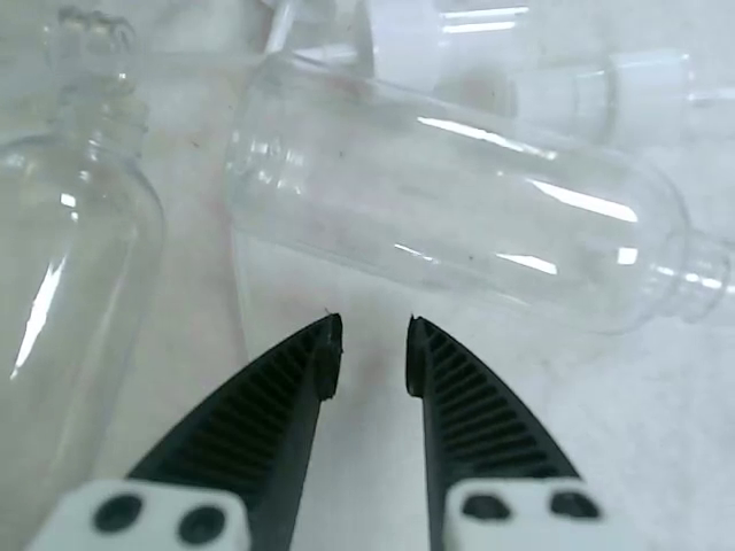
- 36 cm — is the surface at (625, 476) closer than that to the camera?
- yes
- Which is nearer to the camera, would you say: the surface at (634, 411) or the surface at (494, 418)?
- the surface at (494, 418)
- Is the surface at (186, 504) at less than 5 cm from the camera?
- no
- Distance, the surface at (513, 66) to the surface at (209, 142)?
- about 11 cm
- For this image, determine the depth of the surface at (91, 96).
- about 17 cm
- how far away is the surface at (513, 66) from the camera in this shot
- about 18 cm
